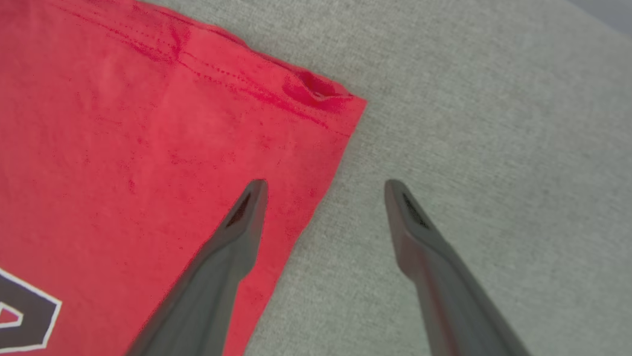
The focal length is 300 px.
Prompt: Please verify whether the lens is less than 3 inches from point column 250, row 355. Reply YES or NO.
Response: NO

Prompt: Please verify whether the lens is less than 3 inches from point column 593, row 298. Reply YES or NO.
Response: NO

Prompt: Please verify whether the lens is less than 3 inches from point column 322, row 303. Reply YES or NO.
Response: NO

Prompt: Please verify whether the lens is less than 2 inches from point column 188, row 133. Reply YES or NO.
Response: NO

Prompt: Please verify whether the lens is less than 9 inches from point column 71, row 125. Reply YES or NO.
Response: YES

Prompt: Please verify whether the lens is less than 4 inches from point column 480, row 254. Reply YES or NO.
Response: NO

